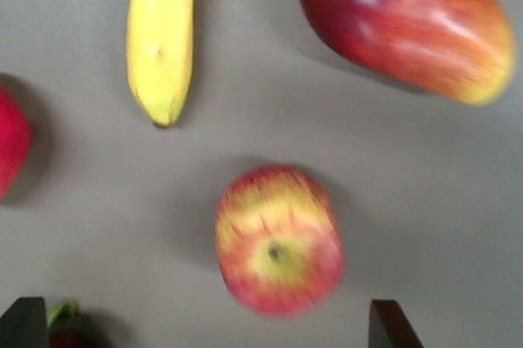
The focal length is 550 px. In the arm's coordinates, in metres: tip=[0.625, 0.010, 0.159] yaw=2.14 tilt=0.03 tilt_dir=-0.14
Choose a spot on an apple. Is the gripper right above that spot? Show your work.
Apple: pixel (280, 251)
Going straight down, the gripper lands at: (226, 222)
Offset right in the image ≈ 0.027 m
Offset up in the image ≈ -0.012 m
Image right, in the arm's axes = (cos(yaw), sin(yaw)) = (cos(2.14), sin(2.14)) = (-0.539, 0.842)
Image up, in the arm's axes = (-sin(yaw), cos(yaw)) = (-0.842, -0.539)
Move = offset right × image right + offset up × image up = 0.027 × (-0.539, 0.842) + (-0.012) × (-0.842, -0.539) = (-0.004, 0.029) m
Target = tip + move = (0.625, 0.010) + (-0.004, 0.029) = (0.621, 0.039) m
Length of the move = √((-0.004)² + 0.029²) = 0.029 m
Lined up (within 0.02 m)? 0.029 ≥ 0.02, so no
